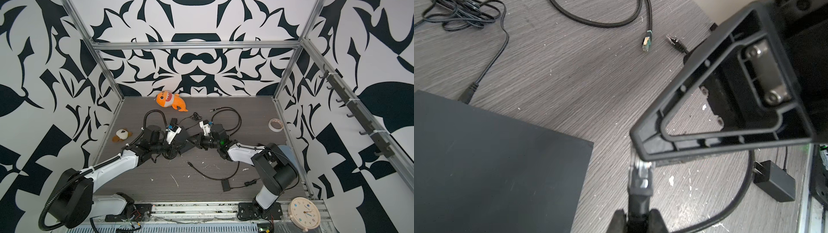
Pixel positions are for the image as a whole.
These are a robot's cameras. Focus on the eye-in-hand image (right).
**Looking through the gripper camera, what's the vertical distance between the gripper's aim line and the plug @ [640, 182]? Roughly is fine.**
Up by 2 cm

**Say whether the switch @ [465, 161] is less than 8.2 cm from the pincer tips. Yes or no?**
No

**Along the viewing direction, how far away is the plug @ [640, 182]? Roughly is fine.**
Roughly 9 cm

